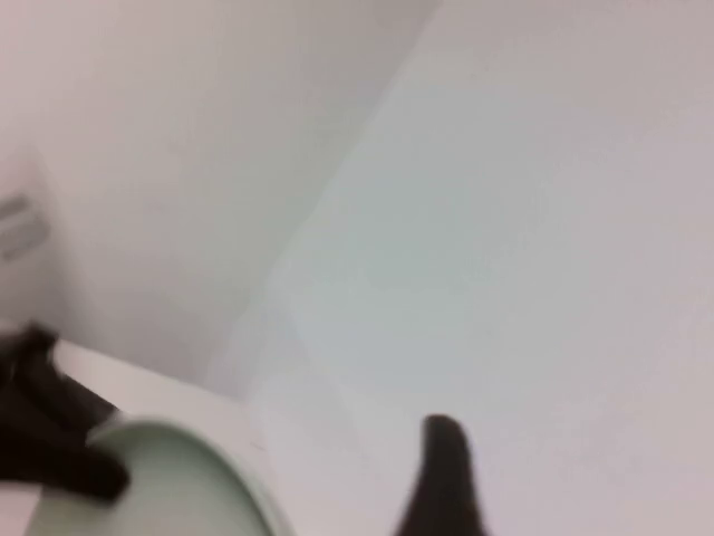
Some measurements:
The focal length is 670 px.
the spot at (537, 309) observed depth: 69.7 cm
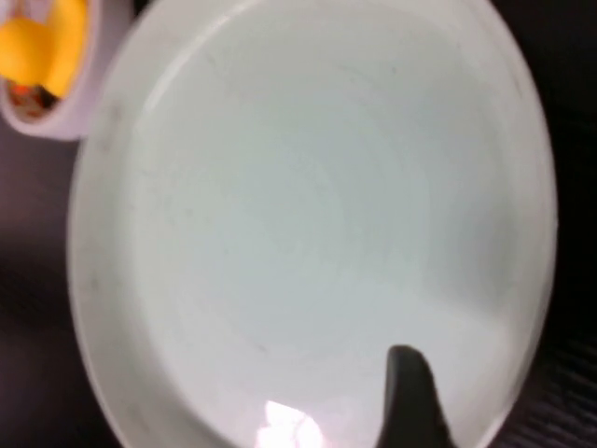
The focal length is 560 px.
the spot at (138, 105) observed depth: 25.2 cm
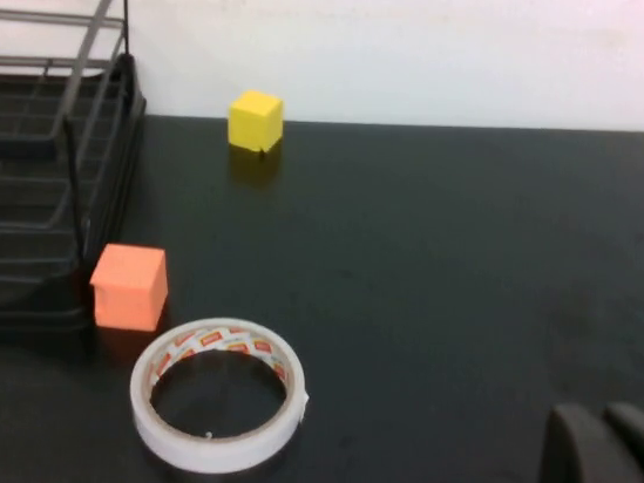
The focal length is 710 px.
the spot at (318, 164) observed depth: 62.5 cm
